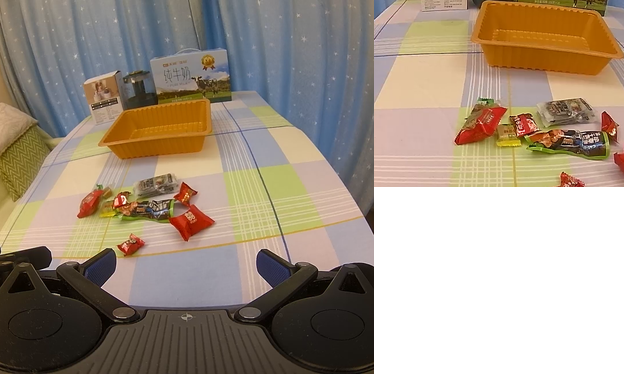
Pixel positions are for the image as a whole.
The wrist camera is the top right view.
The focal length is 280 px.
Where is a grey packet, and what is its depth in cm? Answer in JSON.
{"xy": [566, 112], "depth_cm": 39.8}
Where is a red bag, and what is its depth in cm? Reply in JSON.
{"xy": [481, 125], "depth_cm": 33.6}
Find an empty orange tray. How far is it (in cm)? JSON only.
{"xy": [545, 58], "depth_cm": 48.2}
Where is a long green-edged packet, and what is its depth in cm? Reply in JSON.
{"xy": [569, 143], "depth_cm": 35.7}
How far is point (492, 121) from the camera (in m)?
0.345
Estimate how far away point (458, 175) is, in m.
0.326
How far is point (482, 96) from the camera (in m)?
0.442
